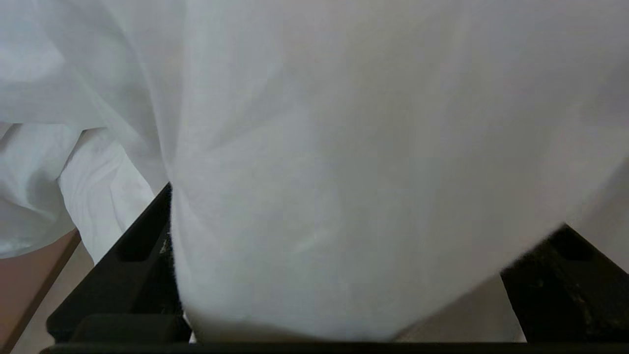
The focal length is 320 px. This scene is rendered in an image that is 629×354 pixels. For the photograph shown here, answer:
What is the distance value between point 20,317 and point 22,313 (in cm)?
1.6

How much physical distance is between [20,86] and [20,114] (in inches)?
2.32

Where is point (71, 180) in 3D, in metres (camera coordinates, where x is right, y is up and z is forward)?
(-0.370, -0.005, 0.475)

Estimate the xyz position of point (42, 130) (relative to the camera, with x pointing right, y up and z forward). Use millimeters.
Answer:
(-396, 67, 454)

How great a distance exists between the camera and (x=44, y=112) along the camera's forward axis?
0.360 m

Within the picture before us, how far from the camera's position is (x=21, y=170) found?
0.493m

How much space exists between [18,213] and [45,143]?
7.21 inches

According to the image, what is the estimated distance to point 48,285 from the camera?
53.00 inches

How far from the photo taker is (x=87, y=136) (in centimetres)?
44.6

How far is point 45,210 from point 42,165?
0.114 meters

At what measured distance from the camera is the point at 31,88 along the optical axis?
1.068 ft

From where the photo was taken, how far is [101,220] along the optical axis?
1.208 ft

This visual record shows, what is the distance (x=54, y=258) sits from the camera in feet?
4.511

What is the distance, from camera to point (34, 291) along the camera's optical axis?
4.246 ft

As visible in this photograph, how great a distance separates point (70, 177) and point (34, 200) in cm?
10.3

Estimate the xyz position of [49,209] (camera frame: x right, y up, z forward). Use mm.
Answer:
(-467, -56, 551)

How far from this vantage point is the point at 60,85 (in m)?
0.312
